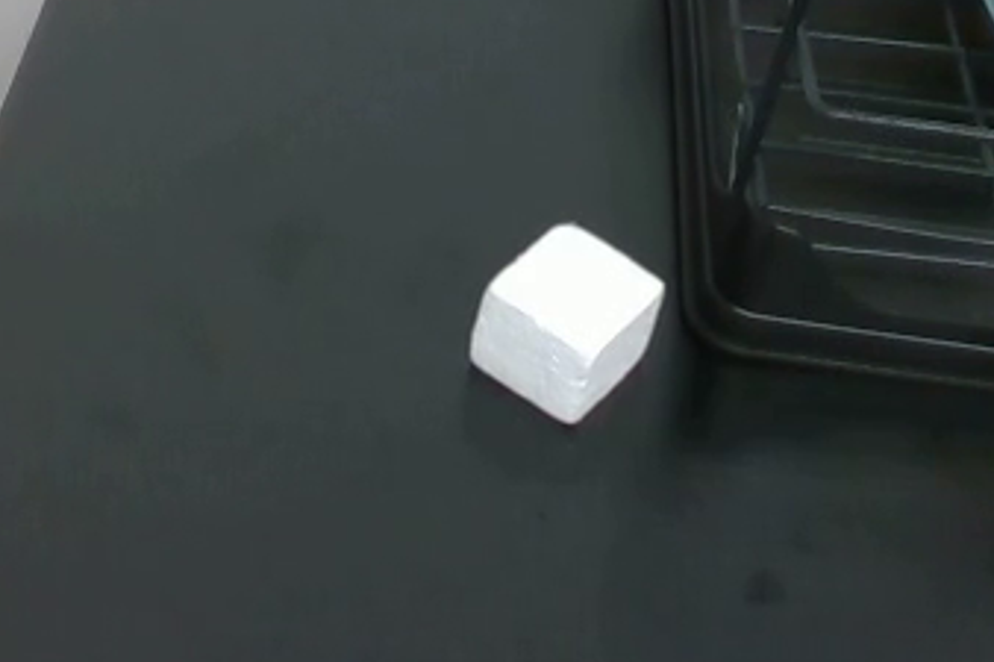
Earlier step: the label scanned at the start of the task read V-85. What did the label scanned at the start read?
It read V-85.
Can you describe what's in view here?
A white block sits on a dark, flat surface. To its right is part of a black tray with a wire rack in it. A small patch of something pale shows in the top left corner.
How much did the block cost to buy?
The photo can't show what the block cost.
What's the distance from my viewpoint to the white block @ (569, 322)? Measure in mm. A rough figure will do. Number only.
447
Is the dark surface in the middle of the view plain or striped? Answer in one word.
Plain
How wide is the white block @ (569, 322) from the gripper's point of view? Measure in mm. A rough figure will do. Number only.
44
